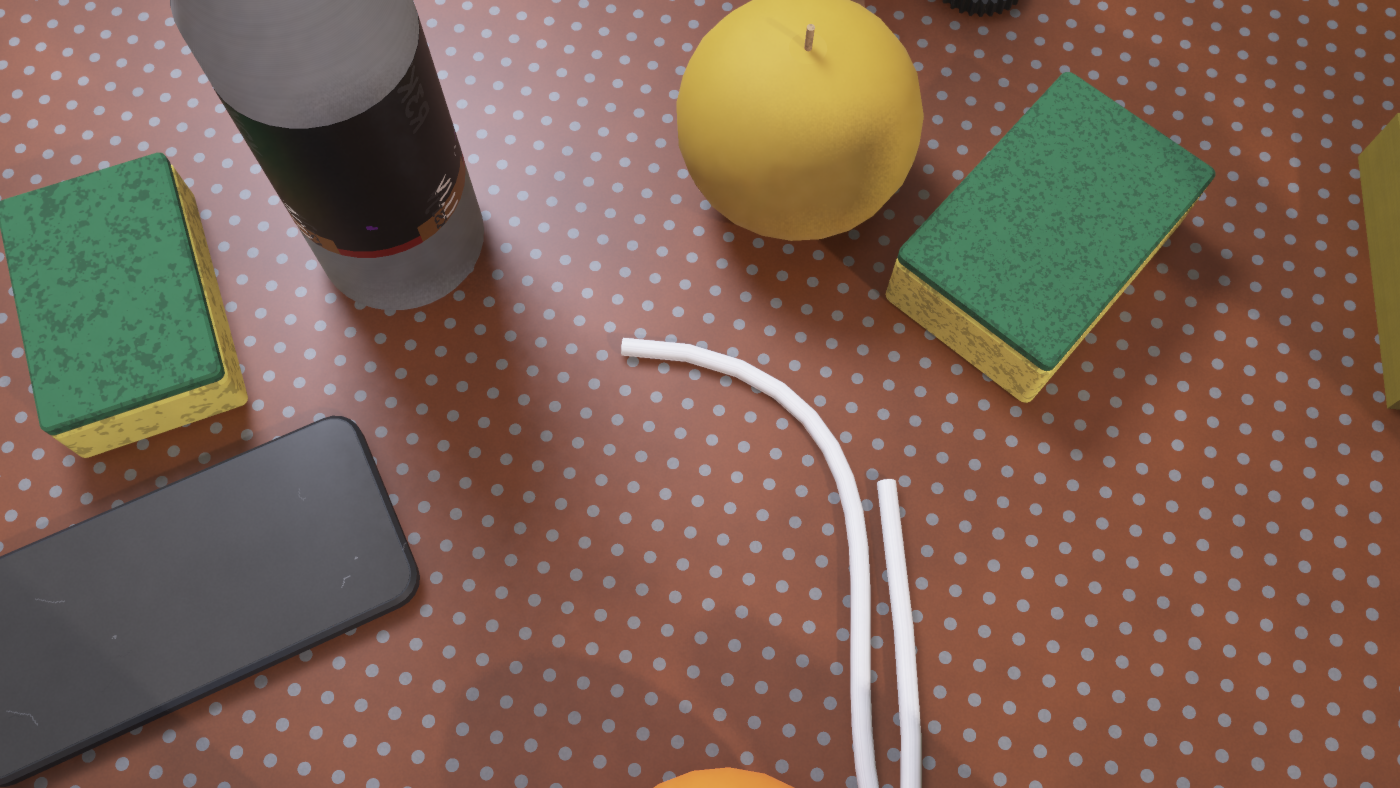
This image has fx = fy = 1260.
[request] Along the viewing direction, how far away is the sponge seen at (1046, 234)?
[a] 16 inches
[b] 82 inches
[c] 48 inches
[d] 28 inches
[reply] [a]
[request] From this vantage point, how far off is the point at (1388, 158)?
[a] 164 inches
[b] 78 inches
[c] 18 inches
[d] 37 inches
[reply] [c]
[request] I want to know how far the point at (937, 578) is from the camera.
[a] 55 inches
[b] 30 inches
[c] 16 inches
[d] 9 inches
[reply] [c]
[request] Check: the point at (296, 240) nearer than 9 inches to camera?
[a] No
[b] Yes
[reply] [a]
